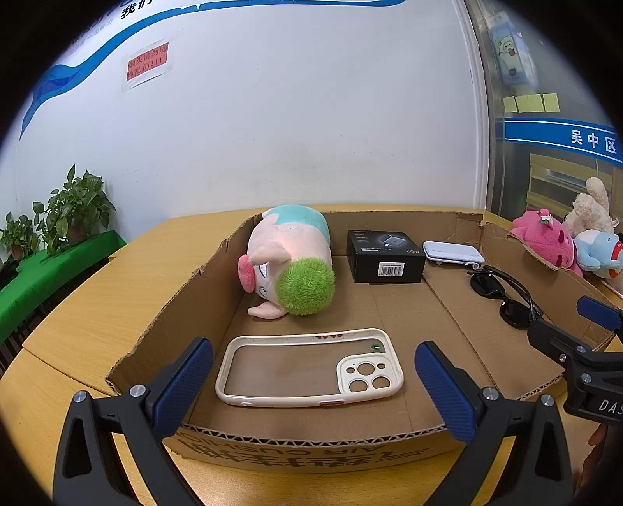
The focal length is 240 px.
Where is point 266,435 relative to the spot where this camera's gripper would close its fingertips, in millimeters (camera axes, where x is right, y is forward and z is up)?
(-32, 5, -82)

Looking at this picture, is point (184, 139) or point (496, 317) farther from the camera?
point (184, 139)

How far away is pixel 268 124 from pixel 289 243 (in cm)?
68.0

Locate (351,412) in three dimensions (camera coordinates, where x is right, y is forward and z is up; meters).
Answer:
(0.028, 0.151, -0.106)

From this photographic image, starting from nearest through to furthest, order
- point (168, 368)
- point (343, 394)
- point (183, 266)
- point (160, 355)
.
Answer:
point (168, 368) → point (160, 355) → point (343, 394) → point (183, 266)

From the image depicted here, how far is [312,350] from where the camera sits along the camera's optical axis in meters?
0.21

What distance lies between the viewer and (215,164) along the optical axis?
0.76 meters

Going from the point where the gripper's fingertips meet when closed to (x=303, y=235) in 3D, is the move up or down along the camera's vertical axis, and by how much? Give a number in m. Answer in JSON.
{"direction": "up", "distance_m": 0.069}

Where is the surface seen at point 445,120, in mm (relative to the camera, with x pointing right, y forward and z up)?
(515, 689, 575)

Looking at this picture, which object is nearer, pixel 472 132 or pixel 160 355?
pixel 160 355

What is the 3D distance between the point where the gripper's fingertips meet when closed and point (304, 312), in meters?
0.10

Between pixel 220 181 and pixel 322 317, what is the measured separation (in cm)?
73.6

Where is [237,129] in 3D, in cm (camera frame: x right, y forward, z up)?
(-26.2, 70.7, 48.7)

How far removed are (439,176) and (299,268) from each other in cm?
85.3

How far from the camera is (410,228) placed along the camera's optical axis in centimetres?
39.1

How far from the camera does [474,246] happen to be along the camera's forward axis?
0.39 metres

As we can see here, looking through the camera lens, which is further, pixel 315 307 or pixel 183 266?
pixel 183 266

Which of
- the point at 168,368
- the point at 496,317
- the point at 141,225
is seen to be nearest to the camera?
the point at 168,368

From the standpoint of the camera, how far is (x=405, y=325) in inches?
9.29

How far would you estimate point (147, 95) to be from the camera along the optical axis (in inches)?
23.16

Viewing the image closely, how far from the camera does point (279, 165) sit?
0.77m

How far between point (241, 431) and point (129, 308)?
0.896ft

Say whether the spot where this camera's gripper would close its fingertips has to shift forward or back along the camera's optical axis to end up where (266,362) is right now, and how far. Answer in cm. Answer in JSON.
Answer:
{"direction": "forward", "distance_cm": 6.7}

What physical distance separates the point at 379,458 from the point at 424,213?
39.0cm

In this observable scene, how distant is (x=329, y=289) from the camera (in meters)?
0.23

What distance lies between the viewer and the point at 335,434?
13.5 cm

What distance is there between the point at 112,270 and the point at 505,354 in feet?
2.28
